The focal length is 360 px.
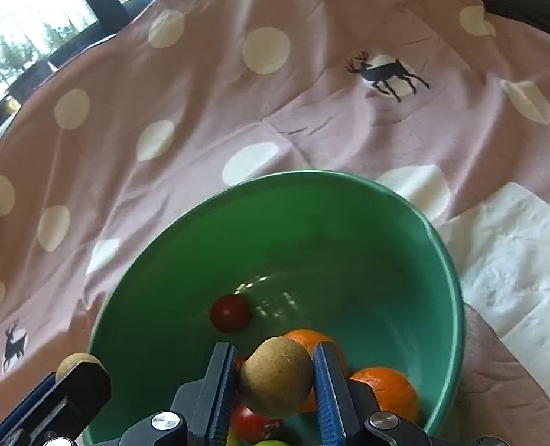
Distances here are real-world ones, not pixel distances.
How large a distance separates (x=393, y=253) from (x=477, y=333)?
0.227 ft

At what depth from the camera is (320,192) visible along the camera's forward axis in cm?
21.8

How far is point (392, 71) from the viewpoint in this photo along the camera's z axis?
39.8 centimetres

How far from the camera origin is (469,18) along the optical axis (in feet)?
1.302

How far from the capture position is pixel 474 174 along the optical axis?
25.5 cm

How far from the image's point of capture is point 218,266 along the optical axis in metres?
0.255

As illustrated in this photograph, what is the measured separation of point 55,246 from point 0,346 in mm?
174

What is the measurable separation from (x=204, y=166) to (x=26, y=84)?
43.55 inches

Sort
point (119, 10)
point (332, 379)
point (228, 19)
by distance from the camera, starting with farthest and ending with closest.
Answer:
point (119, 10) → point (228, 19) → point (332, 379)

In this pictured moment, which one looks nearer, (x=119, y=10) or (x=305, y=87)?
(x=305, y=87)

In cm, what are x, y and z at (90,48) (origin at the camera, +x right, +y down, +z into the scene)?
(-32.1, -31.4, 52.9)

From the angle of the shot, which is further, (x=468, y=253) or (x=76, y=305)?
(x=76, y=305)

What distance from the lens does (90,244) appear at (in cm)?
43.6

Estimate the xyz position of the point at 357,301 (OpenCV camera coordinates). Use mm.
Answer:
(52, 48, 220)

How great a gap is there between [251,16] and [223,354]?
1.620 feet

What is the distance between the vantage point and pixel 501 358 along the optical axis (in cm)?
16.4

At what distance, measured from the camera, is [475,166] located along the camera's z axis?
258mm

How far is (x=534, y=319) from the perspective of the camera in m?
0.172

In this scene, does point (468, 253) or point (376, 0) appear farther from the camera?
point (376, 0)

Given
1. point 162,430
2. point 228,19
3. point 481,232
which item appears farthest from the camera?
point 228,19

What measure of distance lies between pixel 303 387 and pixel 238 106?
1.390 ft

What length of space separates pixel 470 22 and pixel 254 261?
0.441m

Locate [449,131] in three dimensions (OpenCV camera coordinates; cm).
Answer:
(16.9, -9.3, 32.1)
